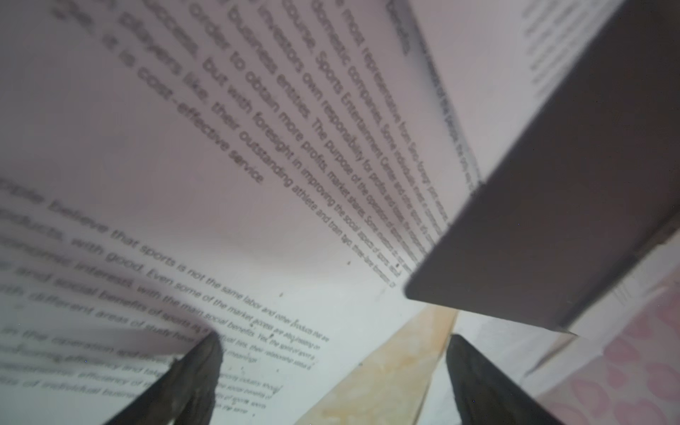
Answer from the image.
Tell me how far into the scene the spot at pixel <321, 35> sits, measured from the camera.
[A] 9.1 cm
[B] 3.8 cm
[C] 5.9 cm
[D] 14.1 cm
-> C
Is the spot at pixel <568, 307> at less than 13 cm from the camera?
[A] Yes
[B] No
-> B
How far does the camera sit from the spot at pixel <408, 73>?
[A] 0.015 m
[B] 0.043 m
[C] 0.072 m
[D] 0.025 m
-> C
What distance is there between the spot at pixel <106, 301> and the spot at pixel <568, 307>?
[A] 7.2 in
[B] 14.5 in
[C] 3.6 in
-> B
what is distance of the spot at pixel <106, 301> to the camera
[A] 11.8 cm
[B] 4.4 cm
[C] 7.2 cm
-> C
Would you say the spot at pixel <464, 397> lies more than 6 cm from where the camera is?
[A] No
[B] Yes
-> B
